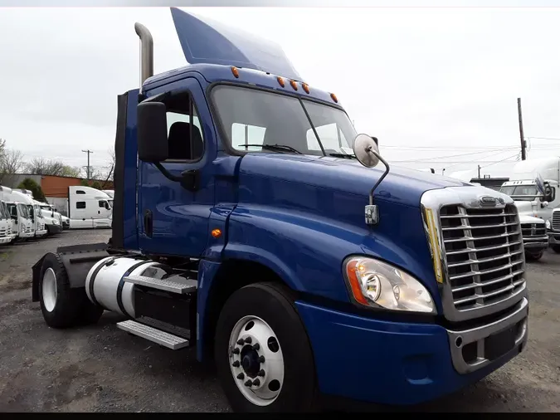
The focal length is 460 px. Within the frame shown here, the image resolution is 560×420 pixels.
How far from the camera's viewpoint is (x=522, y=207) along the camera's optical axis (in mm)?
14344

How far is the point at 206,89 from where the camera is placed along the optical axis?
3.83 metres

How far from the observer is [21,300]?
25.9 ft

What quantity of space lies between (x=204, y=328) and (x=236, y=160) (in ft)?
4.32

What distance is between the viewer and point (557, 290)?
8617mm

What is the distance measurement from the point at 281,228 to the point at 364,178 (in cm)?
64

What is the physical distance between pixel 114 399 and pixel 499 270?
315cm

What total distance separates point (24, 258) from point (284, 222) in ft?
48.1

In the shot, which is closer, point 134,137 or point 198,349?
point 198,349

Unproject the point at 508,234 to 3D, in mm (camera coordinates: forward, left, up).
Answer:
(3268, -1623, -174)

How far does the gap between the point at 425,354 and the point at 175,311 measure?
222cm

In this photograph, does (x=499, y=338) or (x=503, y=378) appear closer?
(x=499, y=338)

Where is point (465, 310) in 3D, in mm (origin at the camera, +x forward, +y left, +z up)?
(2770, -1115, -603)

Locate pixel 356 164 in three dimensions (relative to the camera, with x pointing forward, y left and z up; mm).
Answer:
(3482, -579, 343)

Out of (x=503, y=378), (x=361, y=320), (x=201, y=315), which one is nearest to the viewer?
(x=361, y=320)

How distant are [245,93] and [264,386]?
2367mm

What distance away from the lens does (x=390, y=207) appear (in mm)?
2834

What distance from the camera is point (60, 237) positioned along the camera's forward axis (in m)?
25.3

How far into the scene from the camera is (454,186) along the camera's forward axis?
308 centimetres

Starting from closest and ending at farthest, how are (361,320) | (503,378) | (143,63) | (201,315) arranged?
(361,320) < (201,315) < (503,378) < (143,63)

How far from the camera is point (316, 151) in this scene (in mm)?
3994

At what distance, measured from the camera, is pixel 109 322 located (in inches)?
249
